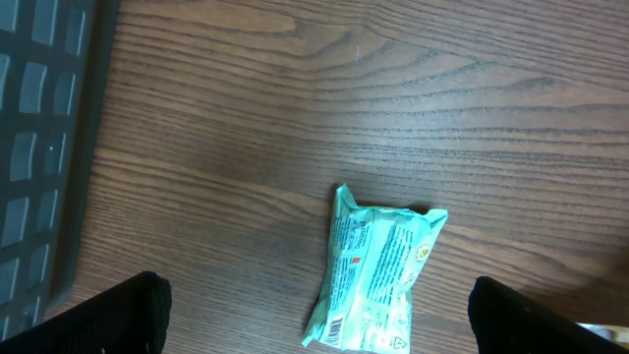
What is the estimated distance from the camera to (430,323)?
0.811ft

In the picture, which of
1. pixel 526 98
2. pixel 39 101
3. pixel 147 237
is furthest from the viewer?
pixel 147 237

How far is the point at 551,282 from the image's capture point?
24.0cm

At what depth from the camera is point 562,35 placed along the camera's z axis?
219 millimetres

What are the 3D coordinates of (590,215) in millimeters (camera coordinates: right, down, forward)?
(202, 28, 233)

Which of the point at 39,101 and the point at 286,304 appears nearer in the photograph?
the point at 39,101

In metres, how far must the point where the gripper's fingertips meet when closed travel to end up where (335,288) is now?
0.133

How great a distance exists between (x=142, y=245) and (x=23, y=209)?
0.086m

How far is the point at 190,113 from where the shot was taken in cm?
23.6

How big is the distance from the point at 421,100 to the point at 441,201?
7.5 centimetres

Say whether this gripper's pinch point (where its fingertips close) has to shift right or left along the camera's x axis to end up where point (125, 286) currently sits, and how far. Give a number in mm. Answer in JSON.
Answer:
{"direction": "left", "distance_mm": 47}

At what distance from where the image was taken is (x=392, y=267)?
0.213 m

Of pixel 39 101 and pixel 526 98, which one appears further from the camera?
pixel 526 98

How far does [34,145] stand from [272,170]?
13.8cm

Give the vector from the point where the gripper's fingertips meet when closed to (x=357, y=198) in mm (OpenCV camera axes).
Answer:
(32, -19, 143)

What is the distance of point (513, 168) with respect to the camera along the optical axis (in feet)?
0.759

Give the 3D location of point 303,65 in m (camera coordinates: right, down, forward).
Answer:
(-0.009, -0.081, 0.229)

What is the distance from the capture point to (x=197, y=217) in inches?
9.65

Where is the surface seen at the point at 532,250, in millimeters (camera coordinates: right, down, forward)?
(162, 54, 238)

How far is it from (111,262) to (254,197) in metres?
0.128

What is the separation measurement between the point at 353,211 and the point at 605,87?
19.9 cm

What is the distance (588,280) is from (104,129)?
1.256ft

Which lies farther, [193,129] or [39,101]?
[193,129]

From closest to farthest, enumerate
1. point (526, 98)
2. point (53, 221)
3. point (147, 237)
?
point (53, 221) → point (526, 98) → point (147, 237)

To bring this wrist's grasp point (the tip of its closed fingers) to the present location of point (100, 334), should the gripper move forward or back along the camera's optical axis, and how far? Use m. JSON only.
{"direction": "back", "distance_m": 0.025}

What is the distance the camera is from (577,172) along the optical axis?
0.230 meters

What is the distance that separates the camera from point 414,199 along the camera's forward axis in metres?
0.237
